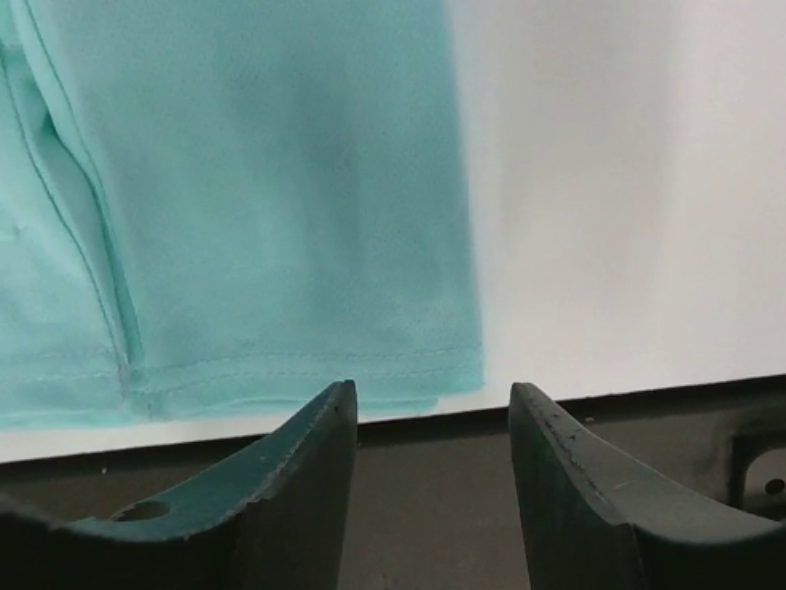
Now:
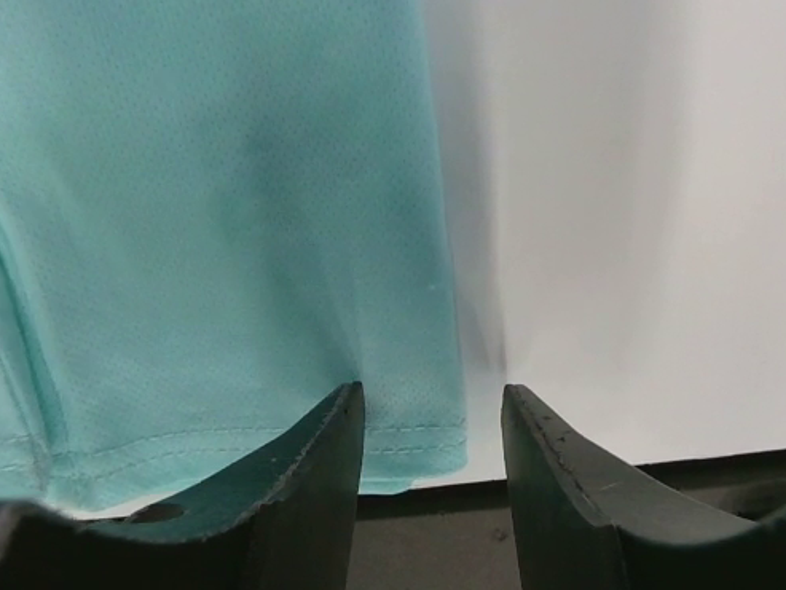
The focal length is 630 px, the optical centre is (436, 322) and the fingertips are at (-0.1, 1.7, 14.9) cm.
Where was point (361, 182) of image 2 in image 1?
[393, 128]
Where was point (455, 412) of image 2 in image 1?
[472, 335]
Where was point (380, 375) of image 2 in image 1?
[406, 303]
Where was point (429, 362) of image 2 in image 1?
[450, 290]
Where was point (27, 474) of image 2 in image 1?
[113, 380]
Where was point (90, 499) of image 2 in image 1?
[160, 412]
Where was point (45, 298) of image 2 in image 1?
[131, 232]
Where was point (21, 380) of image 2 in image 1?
[109, 300]
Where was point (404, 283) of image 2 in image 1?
[429, 217]
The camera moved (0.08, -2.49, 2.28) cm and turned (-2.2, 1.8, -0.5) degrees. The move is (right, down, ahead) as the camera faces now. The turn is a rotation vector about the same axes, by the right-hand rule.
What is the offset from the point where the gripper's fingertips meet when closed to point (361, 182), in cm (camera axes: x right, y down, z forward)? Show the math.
Same point in image 1: (393, 128)
Lens distortion: small
With the camera's turn undone = (393, 128) rotated by (2.2, -1.8, 0.5) degrees = (374, 100)
Shift in y = 100 - 182 = -82 px
Pixels from centre = 100 - 322 = -222 px
Depth = (focal length * move down - pixels from centre * move ahead) / shift = (630 * (-2.49) - (-222) * 2.28) / (-82) = (-1568.7 - (-506.16)) / (-82) = -1062.54 / (-82) = 13.0 cm
Right of the camera = (x - centre x) * depth / focal length = (361 - 436) * 13.0 / 630 = -1.5 cm
Down from the camera = (y - centre y) * depth / focal length = (182 - 322) * 13.0 / 630 = -2.9 cm
Offset = (right, down, depth) - fingertips = (-1.5, -2.9, 13.0) - (-0.1, 1.7, 14.9) = (-1.4, -4.6, -1.9) cm
Between the fingers? no
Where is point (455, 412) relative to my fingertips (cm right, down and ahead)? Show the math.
Same point in image 1: (472, 335)
Lens distortion: small
With the camera's turn undone = (472, 335) rotated by (2.2, -1.8, 0.5) degrees = (452, 311)
Shift in y = 311 - 412 = -101 px
Pixels from centre = 311 - 322 = -11 px
Depth = (focal length * move down - pixels from centre * move ahead) / shift = (630 * (-2.49) - (-11) * 2.28) / (-101) = (-1568.7 - (-25.08)) / (-101) = -1543.62 / (-101) = 15.3 cm
Right of the camera = (x - centre x) * depth / focal length = (455 - 436) * 15.3 / 630 = 0.5 cm
Down from the camera = (y - centre y) * depth / focal length = (412 - 322) * 15.3 / 630 = 2.2 cm
Offset = (right, down, depth) - fingertips = (0.5, 2.2, 15.3) - (-0.1, 1.7, 14.9) = (0.6, 0.5, 0.4) cm
Between the fingers? yes
